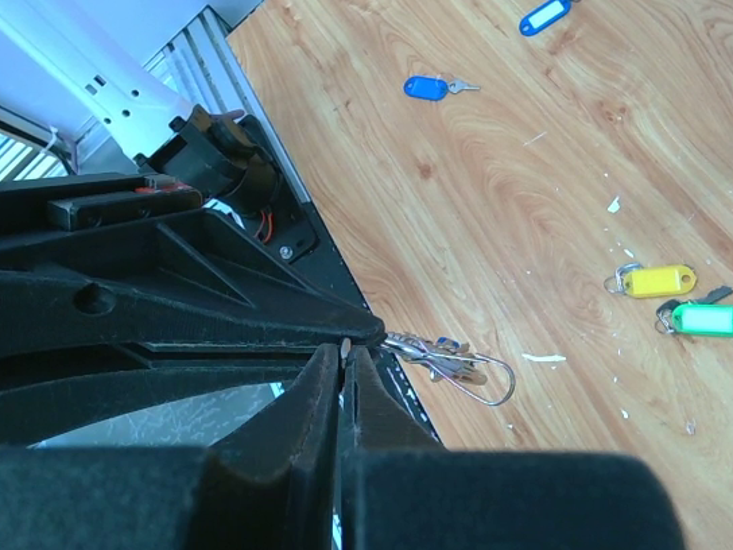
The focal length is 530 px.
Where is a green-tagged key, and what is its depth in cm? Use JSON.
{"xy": [710, 321], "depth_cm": 37.5}
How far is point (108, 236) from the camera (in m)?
0.15
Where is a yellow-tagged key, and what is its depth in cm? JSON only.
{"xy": [656, 281], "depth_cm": 39.8}
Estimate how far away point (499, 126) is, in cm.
48.8
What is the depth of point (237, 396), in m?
0.55
